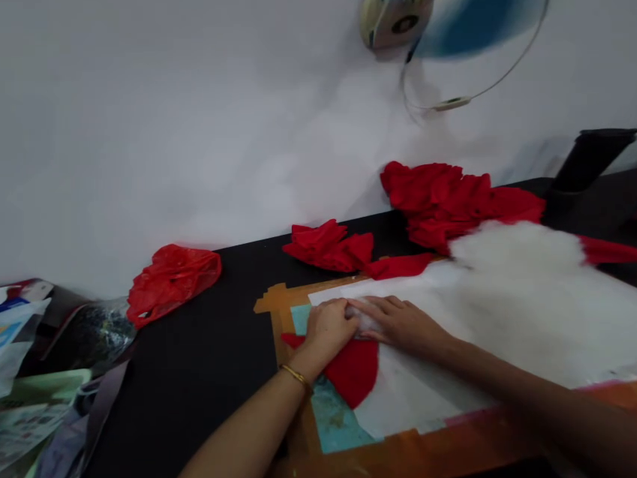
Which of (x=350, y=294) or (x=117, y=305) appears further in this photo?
(x=117, y=305)

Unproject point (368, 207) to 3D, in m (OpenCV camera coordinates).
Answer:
(0.144, -0.121, 0.696)

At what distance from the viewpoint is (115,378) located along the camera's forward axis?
389 millimetres

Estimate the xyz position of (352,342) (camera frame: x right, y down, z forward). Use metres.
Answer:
(0.050, 0.211, 0.380)

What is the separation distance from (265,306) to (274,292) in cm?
4.4

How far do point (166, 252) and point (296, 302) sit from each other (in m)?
0.382

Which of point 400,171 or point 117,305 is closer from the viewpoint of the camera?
point 400,171

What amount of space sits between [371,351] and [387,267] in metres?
0.214

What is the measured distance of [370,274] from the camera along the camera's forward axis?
1.682 feet

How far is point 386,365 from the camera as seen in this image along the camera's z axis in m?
0.384

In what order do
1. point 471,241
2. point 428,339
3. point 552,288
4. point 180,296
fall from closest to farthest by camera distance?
point 428,339 → point 552,288 → point 471,241 → point 180,296

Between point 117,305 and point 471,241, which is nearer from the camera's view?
point 471,241

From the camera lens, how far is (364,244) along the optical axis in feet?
1.876

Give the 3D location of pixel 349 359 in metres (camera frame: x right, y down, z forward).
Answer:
(0.044, 0.235, 0.366)

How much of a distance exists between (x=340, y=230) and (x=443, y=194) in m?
0.257

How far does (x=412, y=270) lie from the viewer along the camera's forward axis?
20.67 inches

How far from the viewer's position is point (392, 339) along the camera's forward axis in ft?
1.260

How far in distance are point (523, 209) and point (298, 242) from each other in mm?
506

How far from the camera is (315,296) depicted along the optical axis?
50.4cm

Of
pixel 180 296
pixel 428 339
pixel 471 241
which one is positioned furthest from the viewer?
pixel 180 296

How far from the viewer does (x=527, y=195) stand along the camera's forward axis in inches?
23.62

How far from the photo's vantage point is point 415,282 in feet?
1.618

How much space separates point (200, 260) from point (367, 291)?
16.26 inches
